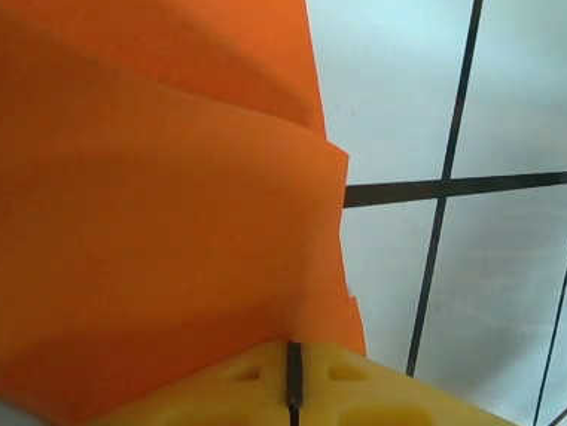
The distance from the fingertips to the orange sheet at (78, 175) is 5.0 centimetres.
